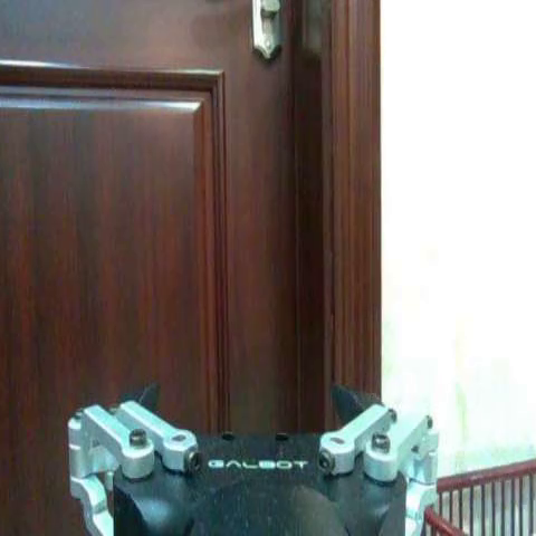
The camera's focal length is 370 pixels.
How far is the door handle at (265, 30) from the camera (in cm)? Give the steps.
True span: about 4.3 cm
Edge pixels: (252, 30), (280, 30)
Span in the image = 280 - 252 = 28 px
Depth = focal length * true span / span in the image = 370 * 4.3 / 28 = 56.8 cm
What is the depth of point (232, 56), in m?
0.552
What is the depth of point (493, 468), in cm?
53.5
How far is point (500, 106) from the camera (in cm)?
53.4
